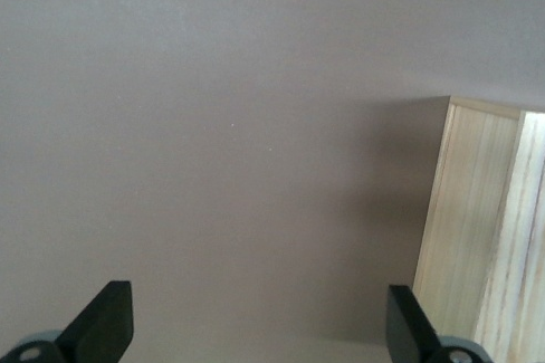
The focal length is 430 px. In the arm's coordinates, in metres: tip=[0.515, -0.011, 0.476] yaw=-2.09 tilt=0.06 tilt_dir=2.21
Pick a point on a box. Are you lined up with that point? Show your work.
Box: pixel (529, 244)
Going straight down, the gripper lands at: (287, 142)
Error right in the image ~ 0.252 m
Error up in the image ~ -0.082 m
Image right, in the arm's axes = (cos(yaw), sin(yaw)) = (cos(-2.09), sin(-2.09)) = (-0.496, -0.868)
Image up, in the arm's axes = (-sin(yaw), cos(yaw)) = (0.868, -0.496)
Move = error right * image right + error up * image up = 0.252 * (-0.496, -0.868) + (-0.082) * (0.868, -0.496) = (-0.196, -0.178) m
Target = tip + move = (0.515, -0.011) + (-0.196, -0.178) = (0.319, -0.189) m
Distance to move = sqrt((-0.196)**2 + (-0.178)**2) = 0.265 m
Lined up (within 0.02 m)? 0.265 >= 0.02, so no
